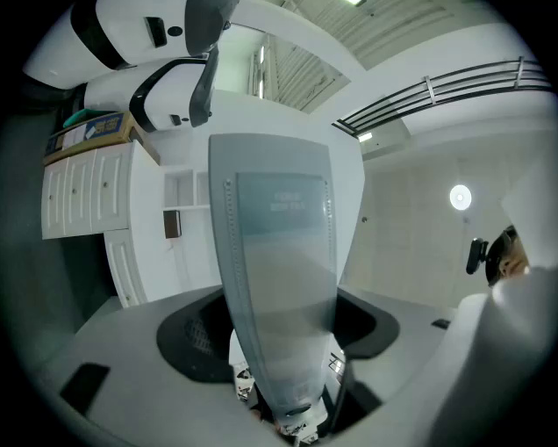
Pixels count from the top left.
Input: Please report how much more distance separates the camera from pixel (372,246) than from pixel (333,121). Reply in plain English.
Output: The extra depth of pixel (372,246) over pixel (333,121) is 154 cm.
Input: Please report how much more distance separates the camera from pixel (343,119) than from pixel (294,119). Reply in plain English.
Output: The extra depth of pixel (343,119) over pixel (294,119) is 33 cm.
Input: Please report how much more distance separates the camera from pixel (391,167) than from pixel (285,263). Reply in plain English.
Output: The extra depth of pixel (391,167) over pixel (285,263) is 234 cm.
